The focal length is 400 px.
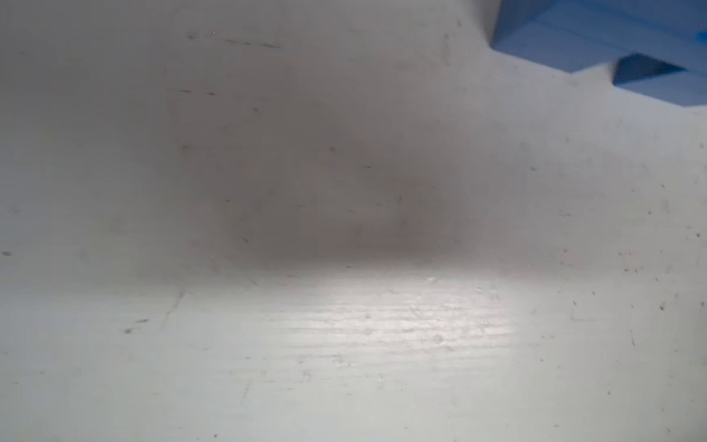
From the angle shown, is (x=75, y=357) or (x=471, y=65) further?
(x=75, y=357)

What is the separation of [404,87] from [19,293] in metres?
0.149

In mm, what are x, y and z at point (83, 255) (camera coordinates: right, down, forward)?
(-91, 12, 158)

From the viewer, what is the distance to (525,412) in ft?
0.530

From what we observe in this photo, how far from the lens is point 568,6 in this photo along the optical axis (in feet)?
0.286

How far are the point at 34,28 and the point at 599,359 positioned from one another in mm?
229

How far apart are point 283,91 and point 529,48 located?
8.1 cm

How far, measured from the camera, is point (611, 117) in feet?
0.454

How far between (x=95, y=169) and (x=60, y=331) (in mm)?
58

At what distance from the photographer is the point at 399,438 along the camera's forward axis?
0.546 feet

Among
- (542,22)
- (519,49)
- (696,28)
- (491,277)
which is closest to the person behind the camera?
(696,28)

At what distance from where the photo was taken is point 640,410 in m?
0.158

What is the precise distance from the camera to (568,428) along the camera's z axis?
16.2 cm

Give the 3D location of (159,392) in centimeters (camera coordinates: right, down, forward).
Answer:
(-7.3, 6.3, 16.7)

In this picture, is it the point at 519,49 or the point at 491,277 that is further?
the point at 491,277

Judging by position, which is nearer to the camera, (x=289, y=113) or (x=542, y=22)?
(x=542, y=22)

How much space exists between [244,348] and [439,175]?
0.319ft

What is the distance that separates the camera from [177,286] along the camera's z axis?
159mm

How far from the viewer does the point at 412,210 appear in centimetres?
14.9

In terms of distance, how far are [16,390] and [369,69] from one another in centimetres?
16.9

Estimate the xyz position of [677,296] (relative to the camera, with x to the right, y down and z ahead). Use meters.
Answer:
(0.139, 0.030, 0.148)

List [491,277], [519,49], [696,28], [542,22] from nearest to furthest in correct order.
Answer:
[696,28], [542,22], [519,49], [491,277]

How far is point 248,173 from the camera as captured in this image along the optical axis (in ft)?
0.493
